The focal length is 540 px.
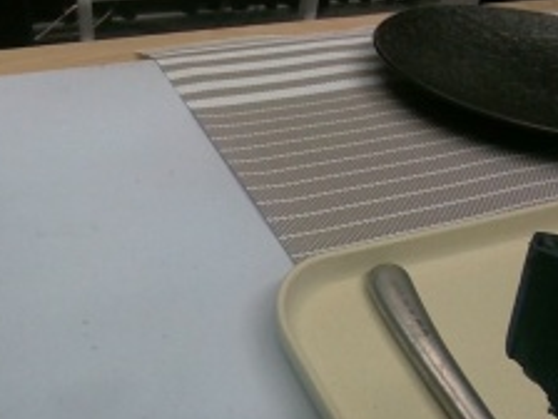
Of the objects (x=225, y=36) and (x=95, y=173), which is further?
(x=225, y=36)

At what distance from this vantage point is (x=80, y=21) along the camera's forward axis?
5.163 feet

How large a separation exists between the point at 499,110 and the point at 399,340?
202 millimetres

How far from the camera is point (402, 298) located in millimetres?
220

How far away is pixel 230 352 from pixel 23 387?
0.240 feet

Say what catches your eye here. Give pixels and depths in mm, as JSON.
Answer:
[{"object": "knife handle", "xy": [449, 380], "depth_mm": 194}]

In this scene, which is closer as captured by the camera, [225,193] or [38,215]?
[38,215]

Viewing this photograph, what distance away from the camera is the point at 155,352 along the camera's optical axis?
19.0 cm

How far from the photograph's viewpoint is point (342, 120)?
343 mm

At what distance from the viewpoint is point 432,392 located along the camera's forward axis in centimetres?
19.0

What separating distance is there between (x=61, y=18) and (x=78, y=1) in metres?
0.297

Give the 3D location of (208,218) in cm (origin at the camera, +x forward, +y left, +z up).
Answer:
(25.4, 3.4, -0.4)

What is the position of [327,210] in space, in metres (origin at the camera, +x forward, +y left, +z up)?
(0.270, -0.022, -0.001)

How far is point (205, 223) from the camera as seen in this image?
9.86 inches

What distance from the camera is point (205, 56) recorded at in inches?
15.82

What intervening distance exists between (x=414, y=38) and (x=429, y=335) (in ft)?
0.909

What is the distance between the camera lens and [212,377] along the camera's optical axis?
7.31 inches

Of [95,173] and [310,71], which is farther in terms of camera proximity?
[310,71]
